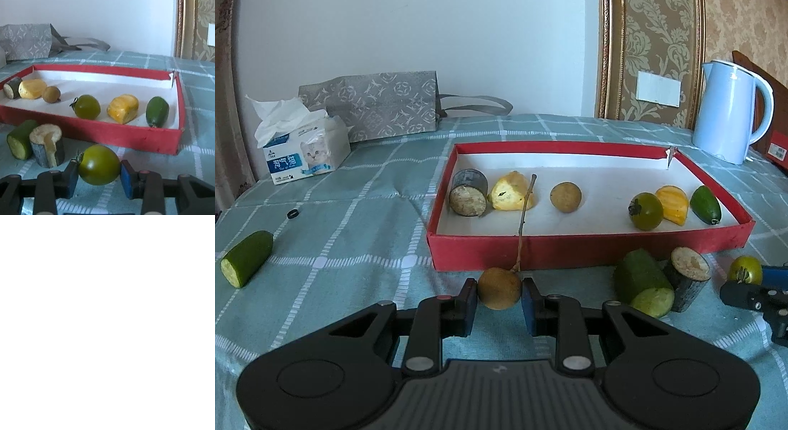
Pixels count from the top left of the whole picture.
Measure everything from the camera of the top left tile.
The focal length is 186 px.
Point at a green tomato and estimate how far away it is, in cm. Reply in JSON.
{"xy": [99, 164], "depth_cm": 12.1}
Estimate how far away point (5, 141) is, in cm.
22.4
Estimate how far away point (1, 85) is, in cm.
32.3
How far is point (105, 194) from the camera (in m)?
0.156
